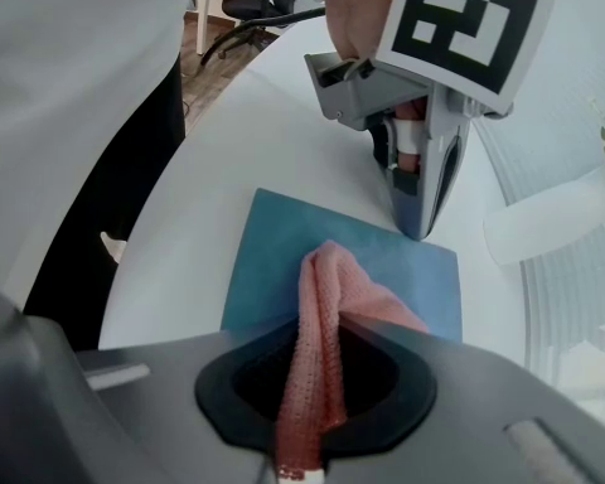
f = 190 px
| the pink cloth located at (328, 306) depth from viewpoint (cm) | 10 |
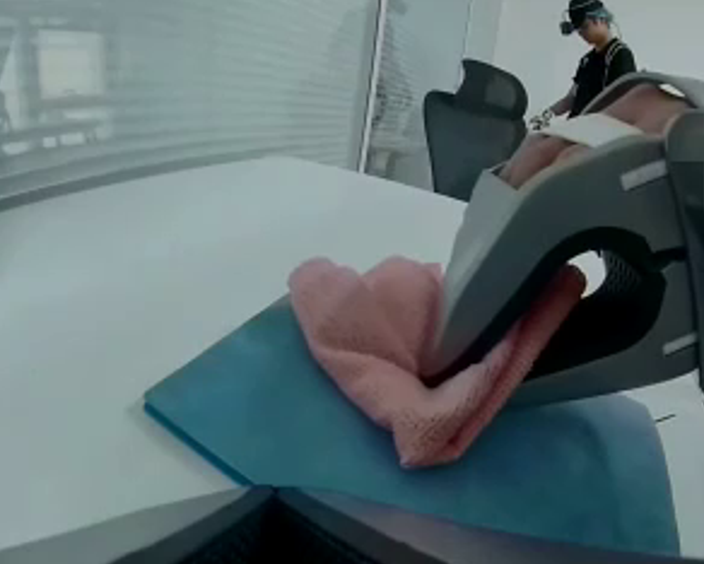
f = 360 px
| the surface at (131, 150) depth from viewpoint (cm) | 41 |
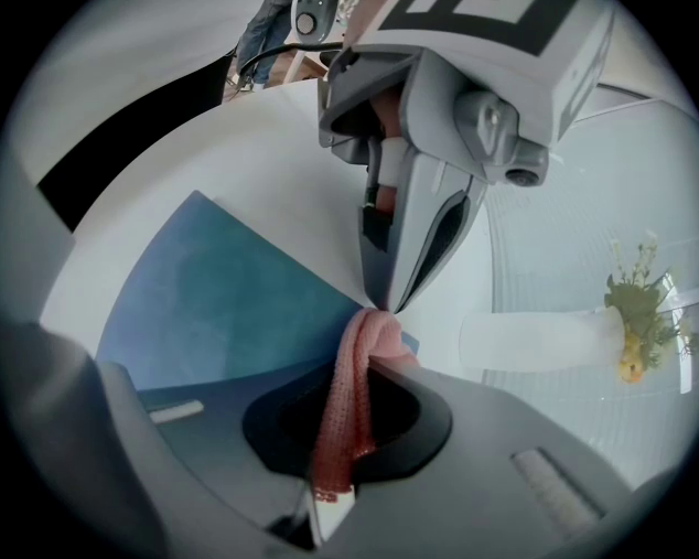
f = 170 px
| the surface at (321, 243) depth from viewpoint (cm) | 12 |
